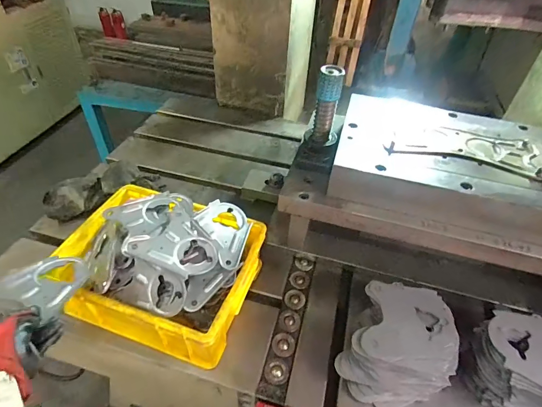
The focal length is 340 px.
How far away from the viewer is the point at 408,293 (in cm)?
59.1

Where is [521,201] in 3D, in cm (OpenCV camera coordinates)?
(43.8, -0.3, 59.2)

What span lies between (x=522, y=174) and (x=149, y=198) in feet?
2.371

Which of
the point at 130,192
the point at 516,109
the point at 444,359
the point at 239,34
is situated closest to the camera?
the point at 444,359

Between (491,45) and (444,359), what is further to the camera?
(491,45)

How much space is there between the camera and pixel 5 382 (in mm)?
347

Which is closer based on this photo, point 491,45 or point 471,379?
point 471,379

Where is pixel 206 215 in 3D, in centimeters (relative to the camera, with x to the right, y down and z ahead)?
(-12.6, 2.4, 66.1)

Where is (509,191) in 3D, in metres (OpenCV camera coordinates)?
(0.427, -0.021, 0.605)

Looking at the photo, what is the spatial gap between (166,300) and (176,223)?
0.450ft

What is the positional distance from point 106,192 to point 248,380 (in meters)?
0.579

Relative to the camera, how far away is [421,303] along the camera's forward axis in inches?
22.85

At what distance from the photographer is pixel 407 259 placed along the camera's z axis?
848mm

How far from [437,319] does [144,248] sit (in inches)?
20.03

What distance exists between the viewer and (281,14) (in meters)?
1.051

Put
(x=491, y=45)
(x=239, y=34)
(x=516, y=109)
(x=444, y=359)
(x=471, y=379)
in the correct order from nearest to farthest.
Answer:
1. (x=444, y=359)
2. (x=471, y=379)
3. (x=239, y=34)
4. (x=516, y=109)
5. (x=491, y=45)

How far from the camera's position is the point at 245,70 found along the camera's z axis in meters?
1.203

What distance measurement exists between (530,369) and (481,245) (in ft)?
0.680

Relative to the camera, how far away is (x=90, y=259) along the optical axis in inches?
25.75

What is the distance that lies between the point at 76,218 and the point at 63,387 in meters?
1.109

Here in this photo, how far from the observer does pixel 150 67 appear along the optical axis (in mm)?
2530

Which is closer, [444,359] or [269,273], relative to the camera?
[444,359]

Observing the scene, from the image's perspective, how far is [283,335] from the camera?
660 millimetres
